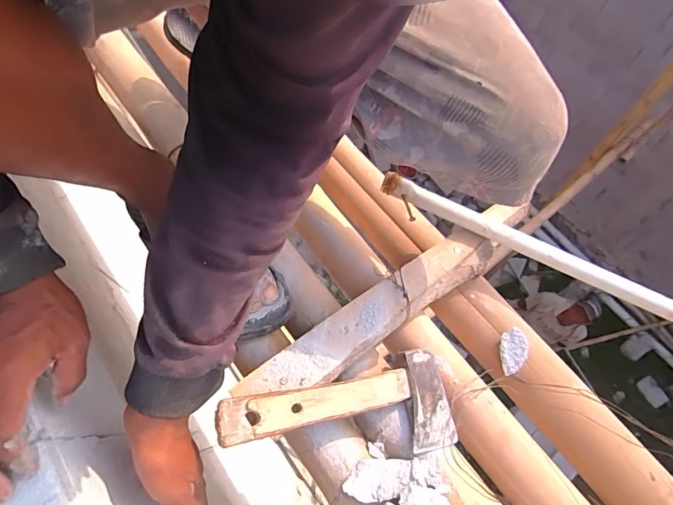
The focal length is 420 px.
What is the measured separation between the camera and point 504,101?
32.7 centimetres

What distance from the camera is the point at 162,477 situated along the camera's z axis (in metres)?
0.340

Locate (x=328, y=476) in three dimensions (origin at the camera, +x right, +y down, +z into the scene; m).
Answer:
(-0.008, 0.221, 0.410)

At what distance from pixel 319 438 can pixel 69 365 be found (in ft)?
0.777

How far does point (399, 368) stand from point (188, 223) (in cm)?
26.4

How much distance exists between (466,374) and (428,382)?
5.8cm

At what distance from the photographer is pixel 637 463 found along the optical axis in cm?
42.2

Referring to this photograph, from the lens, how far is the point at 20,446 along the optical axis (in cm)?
29.4

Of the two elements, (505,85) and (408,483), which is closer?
(505,85)

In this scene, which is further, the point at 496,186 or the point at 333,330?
the point at 333,330

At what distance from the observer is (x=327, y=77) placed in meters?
0.230

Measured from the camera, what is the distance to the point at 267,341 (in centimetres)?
45.9

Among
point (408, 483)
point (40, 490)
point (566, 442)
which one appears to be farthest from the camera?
point (566, 442)

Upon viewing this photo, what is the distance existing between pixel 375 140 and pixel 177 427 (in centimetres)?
29.8

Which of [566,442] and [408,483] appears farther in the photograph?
[566,442]

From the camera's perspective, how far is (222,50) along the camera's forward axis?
0.238 metres

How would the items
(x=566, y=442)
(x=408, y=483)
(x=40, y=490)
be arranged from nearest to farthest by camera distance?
(x=40, y=490) < (x=408, y=483) < (x=566, y=442)

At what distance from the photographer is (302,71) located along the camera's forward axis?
0.223m

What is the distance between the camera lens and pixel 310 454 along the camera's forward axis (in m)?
0.423

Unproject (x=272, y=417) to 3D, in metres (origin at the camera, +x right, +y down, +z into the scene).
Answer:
(-0.057, 0.147, 0.370)

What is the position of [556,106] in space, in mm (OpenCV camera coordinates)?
(183, -121, 345)

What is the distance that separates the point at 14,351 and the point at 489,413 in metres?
0.434

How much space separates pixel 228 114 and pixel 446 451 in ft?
1.243
